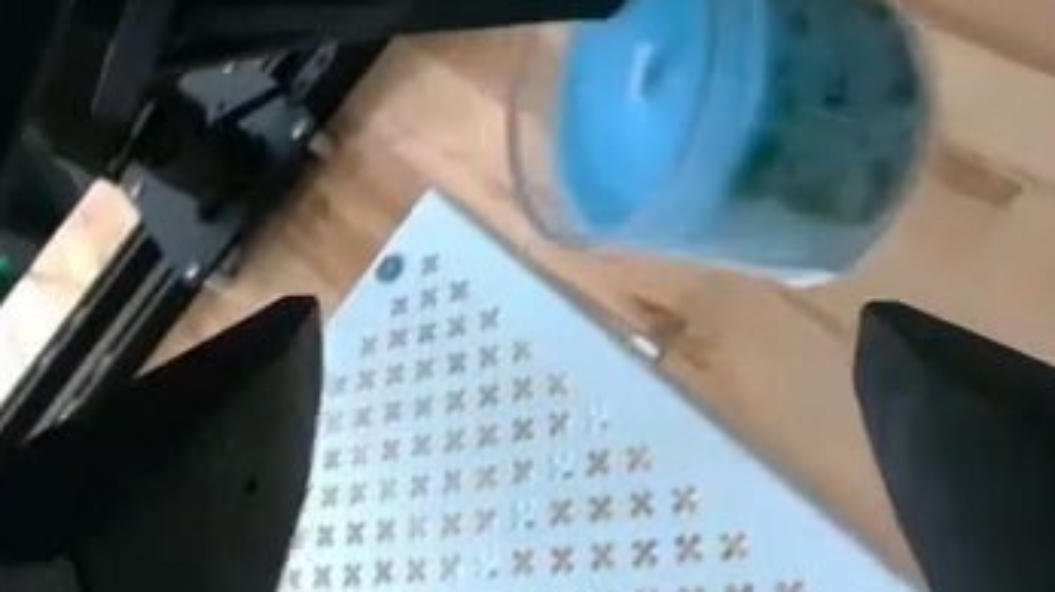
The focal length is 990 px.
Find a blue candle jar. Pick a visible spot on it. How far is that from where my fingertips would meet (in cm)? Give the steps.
Where the fingertips would meet: pixel (608, 364), depth ≈ 11.0 cm
Blue candle jar: pixel (715, 111), depth ≈ 13.0 cm
Forward = object depth - fingertip depth = 13.0 - 11.0 = 2.0 cm
Right of the fingertips ≈ 1.6 cm
Down from the fingertips ≈ -3.0 cm
Straight-line distance = √(forward² + right² + down²) = √(2.0² + 1.6² + (-3.0)²) = 3.9 cm
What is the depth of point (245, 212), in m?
0.604
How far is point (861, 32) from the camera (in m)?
0.145
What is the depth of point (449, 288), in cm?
30.2
